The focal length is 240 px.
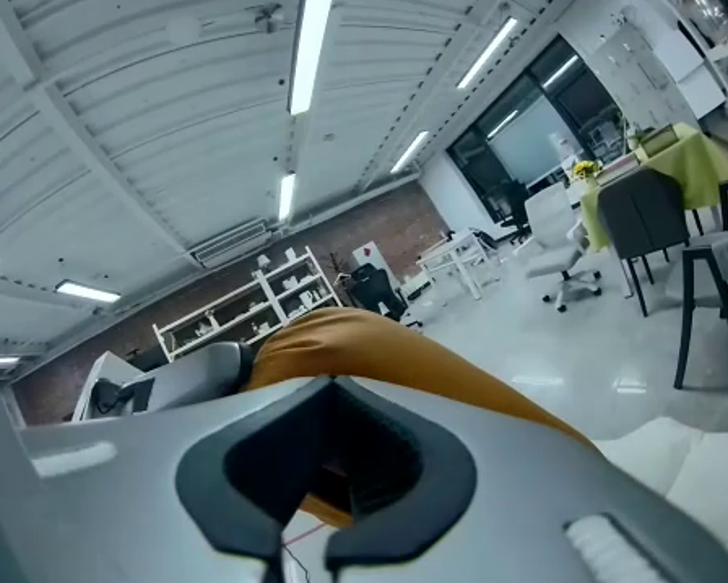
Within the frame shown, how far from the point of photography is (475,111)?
150.95 inches

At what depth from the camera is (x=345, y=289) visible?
4592 millimetres

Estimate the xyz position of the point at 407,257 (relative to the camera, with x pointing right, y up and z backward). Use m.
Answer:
(0.893, 0.689, -4.984)

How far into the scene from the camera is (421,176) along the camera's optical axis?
528.6cm

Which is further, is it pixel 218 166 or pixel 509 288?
pixel 509 288

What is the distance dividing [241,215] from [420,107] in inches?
127.13

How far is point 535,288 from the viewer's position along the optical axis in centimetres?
230.4

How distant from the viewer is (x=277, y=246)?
14.550 feet

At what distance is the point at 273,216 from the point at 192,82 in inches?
122.51

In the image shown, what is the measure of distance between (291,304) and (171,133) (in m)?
3.198

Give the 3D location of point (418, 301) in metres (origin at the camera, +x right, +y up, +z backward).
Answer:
(1.057, -0.199, -4.772)

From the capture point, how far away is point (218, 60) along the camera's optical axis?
106.9cm

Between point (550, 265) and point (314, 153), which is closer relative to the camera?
point (550, 265)

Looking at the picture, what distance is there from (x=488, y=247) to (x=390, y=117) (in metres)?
2.958

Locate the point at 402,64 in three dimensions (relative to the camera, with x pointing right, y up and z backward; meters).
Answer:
(0.522, 2.569, -2.087)

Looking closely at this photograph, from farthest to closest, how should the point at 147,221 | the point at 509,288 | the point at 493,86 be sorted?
1. the point at 493,86
2. the point at 509,288
3. the point at 147,221

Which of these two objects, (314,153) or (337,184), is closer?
(314,153)

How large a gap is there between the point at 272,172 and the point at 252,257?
196.5cm

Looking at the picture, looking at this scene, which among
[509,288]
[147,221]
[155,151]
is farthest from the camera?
[509,288]

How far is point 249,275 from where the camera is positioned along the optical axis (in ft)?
14.002

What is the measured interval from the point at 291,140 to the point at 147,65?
1.827 metres

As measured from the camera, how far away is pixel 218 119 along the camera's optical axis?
158.0 cm

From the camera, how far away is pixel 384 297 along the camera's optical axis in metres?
3.055
